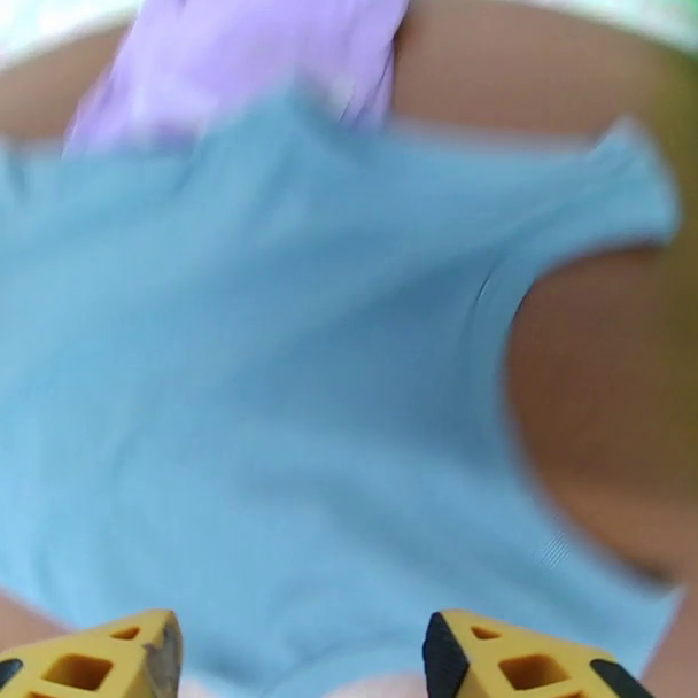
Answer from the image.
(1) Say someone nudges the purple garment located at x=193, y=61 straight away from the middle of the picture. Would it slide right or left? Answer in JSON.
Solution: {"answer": "left"}
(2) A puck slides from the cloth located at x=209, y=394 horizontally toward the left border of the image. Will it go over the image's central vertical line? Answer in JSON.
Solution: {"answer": "no"}
